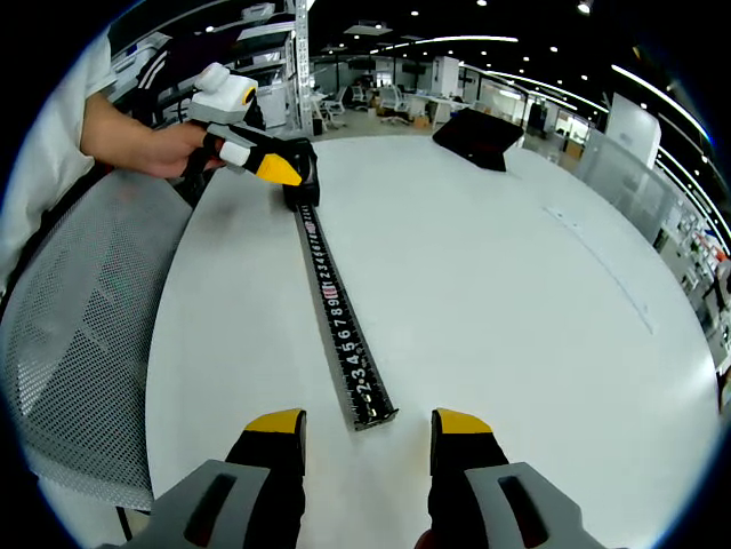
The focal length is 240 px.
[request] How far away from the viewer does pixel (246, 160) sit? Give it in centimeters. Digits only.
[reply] 19.4
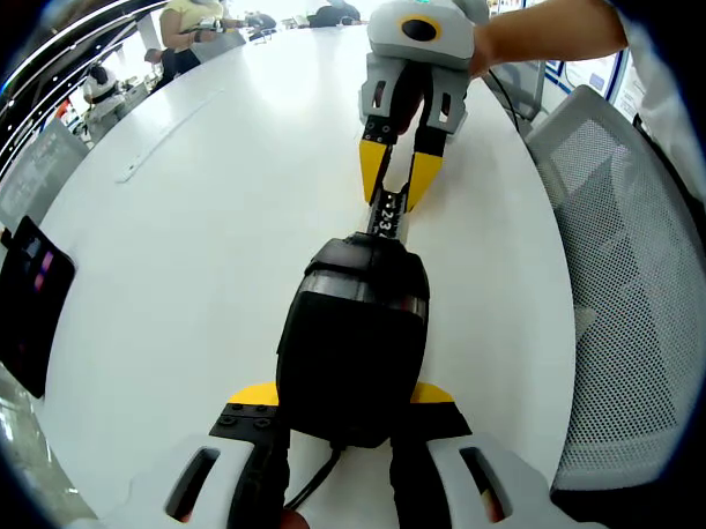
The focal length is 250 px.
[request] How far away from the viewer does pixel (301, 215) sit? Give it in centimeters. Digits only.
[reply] 19.5
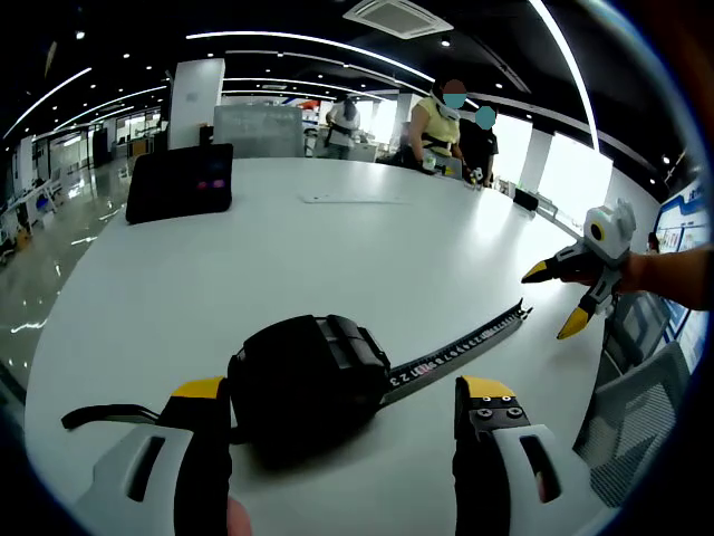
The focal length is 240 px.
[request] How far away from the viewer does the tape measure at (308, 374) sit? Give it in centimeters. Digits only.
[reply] 8.6
